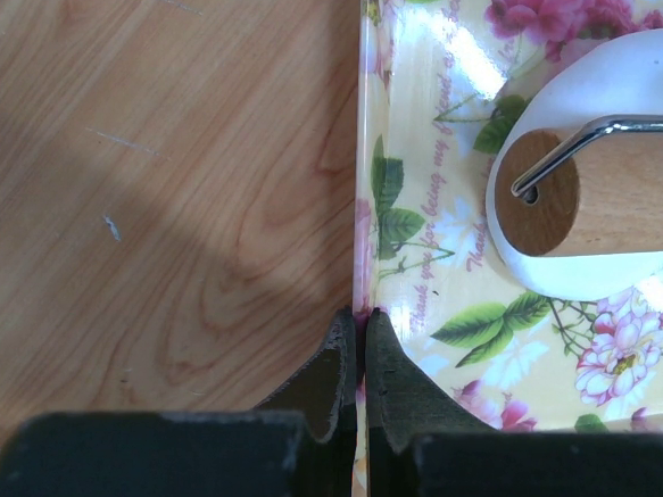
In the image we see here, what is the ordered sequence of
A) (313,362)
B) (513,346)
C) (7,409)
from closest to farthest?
(313,362)
(7,409)
(513,346)

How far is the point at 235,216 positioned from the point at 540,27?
9.9 centimetres

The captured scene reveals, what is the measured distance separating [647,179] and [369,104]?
0.068 m

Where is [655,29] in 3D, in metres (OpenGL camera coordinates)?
(0.088, 0.060, -0.127)

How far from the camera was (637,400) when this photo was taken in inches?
7.16

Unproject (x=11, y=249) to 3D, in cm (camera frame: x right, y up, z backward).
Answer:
(-8.1, 0.0, -13.1)

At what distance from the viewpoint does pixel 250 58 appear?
0.416 ft

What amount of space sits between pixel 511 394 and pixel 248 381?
92 mm

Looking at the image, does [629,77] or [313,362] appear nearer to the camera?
[313,362]

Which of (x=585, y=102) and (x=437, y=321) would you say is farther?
(x=437, y=321)

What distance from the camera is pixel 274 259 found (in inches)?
5.65

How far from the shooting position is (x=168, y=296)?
0.464 feet

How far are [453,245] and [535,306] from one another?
3.9 cm

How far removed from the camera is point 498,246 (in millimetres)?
148

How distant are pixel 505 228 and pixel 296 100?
0.065 metres

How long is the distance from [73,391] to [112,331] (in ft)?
0.073

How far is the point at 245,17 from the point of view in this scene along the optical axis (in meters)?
0.124

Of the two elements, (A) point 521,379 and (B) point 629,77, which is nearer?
(B) point 629,77

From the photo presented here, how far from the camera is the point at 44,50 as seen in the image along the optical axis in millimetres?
119

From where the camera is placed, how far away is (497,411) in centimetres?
17.1

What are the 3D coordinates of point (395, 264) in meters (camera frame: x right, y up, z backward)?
(0.019, -0.005, -0.148)

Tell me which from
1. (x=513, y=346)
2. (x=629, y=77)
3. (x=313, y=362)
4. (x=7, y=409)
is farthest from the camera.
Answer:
(x=513, y=346)

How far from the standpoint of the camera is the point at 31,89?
0.397ft
